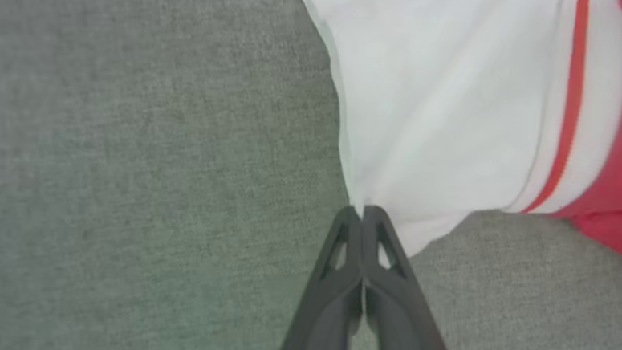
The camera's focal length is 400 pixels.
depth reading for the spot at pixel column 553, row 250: 128 millimetres
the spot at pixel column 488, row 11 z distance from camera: 118 millimetres
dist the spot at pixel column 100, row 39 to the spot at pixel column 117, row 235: 61 millimetres
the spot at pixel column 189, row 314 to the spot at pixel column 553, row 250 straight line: 122 millimetres
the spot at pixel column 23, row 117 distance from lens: 130 millimetres
